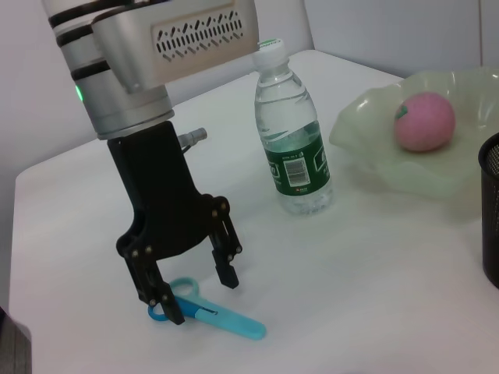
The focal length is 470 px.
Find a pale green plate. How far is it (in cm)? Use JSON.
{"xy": [373, 159], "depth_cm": 53.5}
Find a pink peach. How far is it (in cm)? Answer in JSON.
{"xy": [424, 120], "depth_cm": 50.3}
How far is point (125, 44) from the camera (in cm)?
27.9
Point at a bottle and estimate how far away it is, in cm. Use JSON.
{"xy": [293, 133], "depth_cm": 44.7}
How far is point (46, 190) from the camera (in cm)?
73.5
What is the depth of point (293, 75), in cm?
43.9
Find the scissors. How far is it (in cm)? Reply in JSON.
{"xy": [226, 321], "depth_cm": 40.1}
